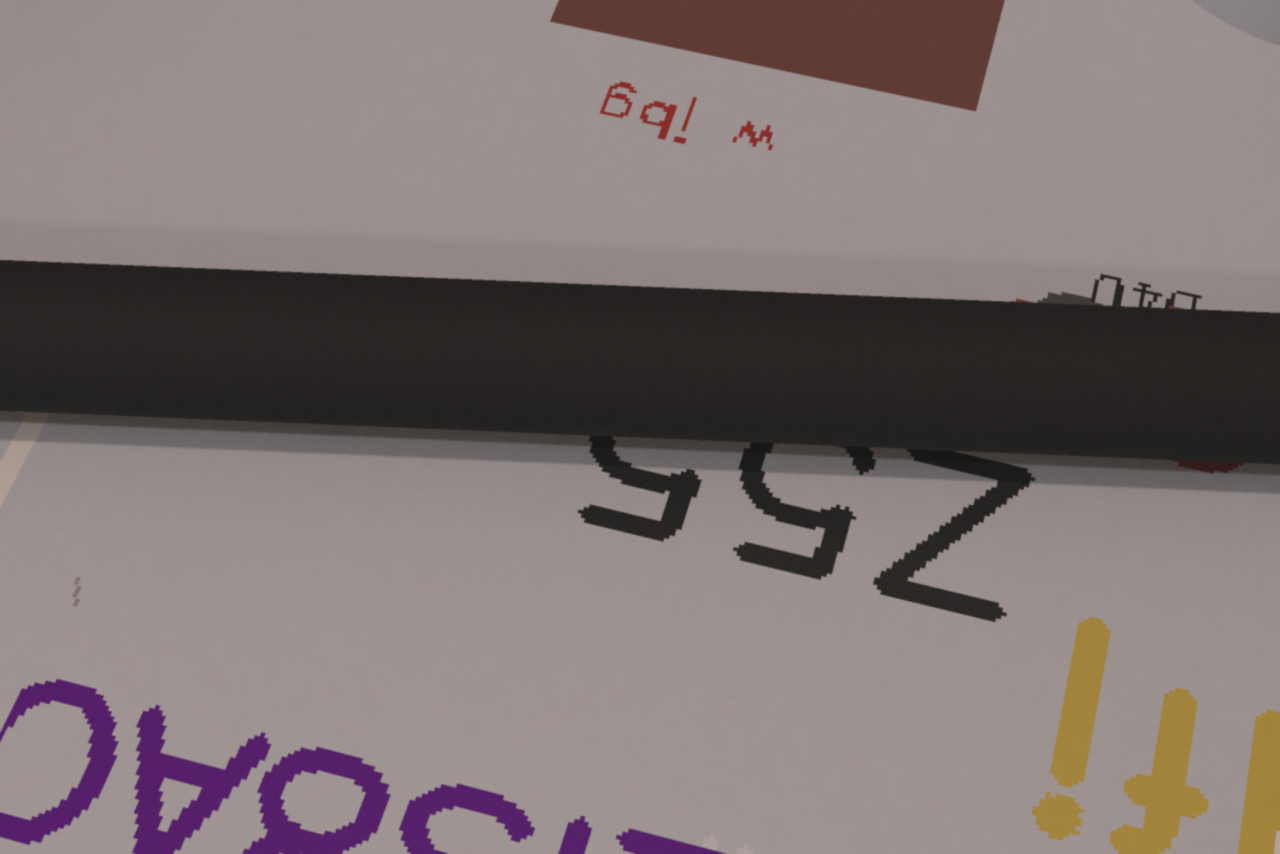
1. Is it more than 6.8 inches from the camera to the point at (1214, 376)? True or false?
true
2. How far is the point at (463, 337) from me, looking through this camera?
14.1 inches
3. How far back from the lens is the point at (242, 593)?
14.1 inches
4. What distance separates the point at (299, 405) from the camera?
14.2 inches
